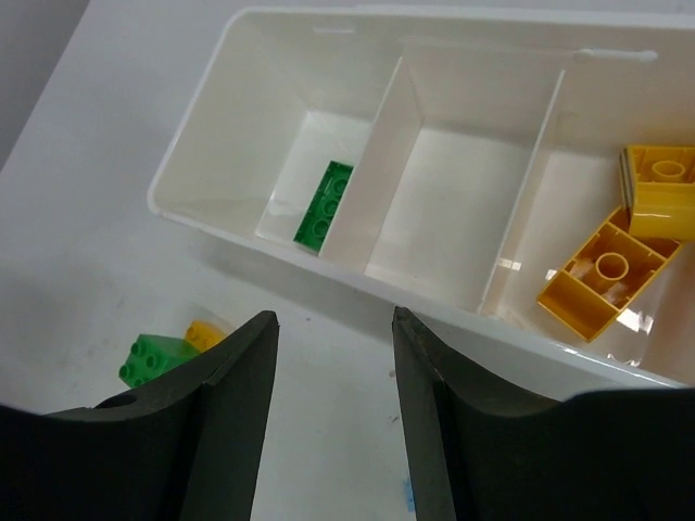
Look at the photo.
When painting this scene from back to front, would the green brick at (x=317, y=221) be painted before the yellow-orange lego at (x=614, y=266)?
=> Yes.
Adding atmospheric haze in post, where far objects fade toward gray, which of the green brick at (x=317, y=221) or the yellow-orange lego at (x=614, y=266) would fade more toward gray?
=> The green brick.
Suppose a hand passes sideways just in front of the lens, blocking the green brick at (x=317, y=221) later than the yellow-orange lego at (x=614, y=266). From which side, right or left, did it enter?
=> Right.
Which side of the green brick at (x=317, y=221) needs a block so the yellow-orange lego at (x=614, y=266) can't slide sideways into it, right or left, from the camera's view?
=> Right.
